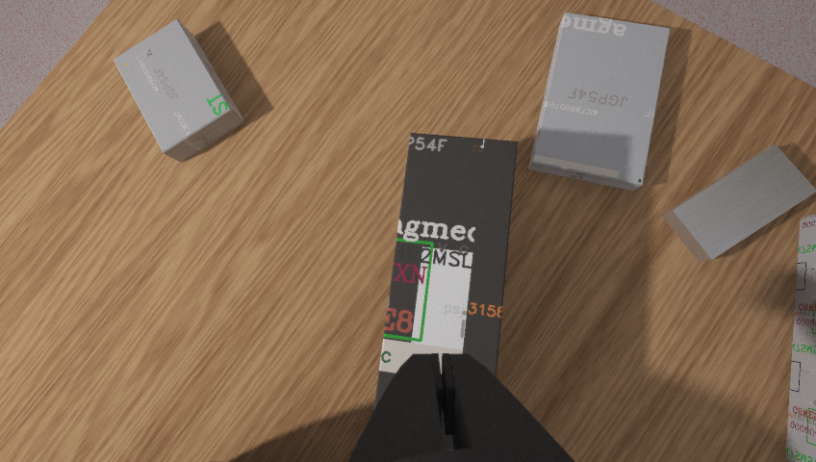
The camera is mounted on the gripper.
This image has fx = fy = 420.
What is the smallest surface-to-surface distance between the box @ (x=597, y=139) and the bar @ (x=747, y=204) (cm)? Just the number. 2
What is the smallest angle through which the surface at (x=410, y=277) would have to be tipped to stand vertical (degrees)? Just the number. 90
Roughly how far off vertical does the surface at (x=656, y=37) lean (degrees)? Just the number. 90
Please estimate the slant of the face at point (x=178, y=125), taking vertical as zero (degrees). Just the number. 90
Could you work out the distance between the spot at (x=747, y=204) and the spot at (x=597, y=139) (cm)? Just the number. 9
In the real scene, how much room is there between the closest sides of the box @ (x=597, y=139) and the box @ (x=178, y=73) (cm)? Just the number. 19
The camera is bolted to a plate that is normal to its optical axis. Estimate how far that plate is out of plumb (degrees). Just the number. 79
